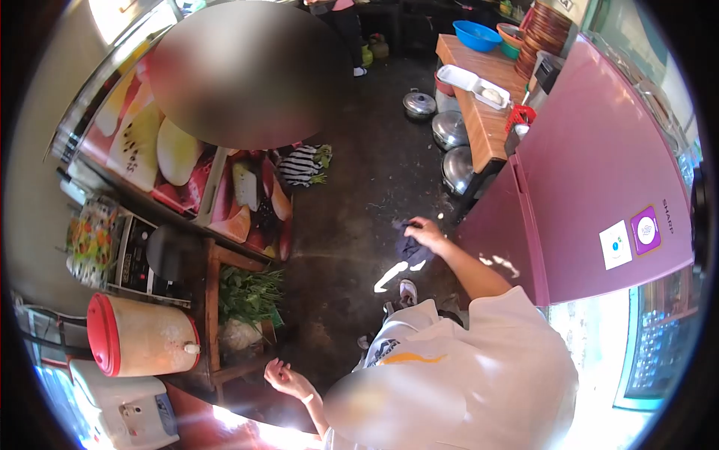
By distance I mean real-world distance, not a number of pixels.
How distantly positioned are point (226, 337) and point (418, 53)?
3107mm

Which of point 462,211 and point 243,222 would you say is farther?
point 462,211

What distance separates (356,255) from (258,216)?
680mm

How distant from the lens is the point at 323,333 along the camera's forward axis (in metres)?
1.242

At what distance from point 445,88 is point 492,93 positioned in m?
0.761

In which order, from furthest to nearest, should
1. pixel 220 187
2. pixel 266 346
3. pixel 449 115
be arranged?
pixel 449 115
pixel 266 346
pixel 220 187

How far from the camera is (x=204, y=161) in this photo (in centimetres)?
67.5

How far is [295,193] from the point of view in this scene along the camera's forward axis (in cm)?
163.0

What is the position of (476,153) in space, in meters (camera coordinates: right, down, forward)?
(0.529, -0.294, 0.899)

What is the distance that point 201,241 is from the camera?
2.300ft

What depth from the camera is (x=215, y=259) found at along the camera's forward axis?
2.524 feet

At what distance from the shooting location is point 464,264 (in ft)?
1.395

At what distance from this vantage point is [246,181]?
96.8 centimetres

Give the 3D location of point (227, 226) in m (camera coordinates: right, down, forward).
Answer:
(-0.519, 0.028, 0.822)

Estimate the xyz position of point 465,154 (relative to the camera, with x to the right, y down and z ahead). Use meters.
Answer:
(0.720, -0.429, 1.379)

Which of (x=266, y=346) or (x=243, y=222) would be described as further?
(x=266, y=346)

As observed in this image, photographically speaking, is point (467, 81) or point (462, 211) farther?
point (462, 211)

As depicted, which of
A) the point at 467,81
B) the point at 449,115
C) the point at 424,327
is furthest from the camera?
the point at 449,115

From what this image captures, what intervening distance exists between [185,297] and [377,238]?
1185 mm

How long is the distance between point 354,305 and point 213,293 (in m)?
0.853

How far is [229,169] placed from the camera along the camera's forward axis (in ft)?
2.720

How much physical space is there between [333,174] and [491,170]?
114.8 cm

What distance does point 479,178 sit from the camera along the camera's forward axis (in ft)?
3.235
